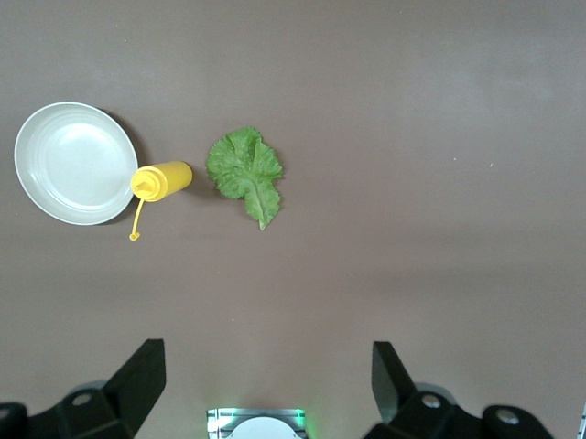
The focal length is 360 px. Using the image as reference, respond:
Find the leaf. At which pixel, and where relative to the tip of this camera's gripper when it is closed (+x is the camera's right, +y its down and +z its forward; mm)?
[245,175], offset (-71, -135, 421)

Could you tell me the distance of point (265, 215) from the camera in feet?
1.981

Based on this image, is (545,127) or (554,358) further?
(554,358)

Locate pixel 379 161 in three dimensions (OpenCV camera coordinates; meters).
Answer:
(0.142, -0.101, 0.599)

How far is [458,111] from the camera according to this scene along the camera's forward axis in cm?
58.2

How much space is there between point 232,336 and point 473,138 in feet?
1.824

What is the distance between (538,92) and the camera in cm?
57.7

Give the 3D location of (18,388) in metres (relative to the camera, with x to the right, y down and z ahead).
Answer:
(-0.540, 0.327, 0.688)

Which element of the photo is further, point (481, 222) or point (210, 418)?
point (210, 418)

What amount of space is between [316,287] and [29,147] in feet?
1.760

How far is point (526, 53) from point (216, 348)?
741 mm

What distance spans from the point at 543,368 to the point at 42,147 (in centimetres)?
100.1

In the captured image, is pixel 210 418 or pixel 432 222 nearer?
pixel 432 222

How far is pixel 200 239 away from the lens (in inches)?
24.68

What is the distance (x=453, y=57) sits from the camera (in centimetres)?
56.4

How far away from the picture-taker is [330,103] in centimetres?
57.7

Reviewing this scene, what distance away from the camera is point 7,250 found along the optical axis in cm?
62.7

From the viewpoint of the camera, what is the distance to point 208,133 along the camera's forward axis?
586 mm
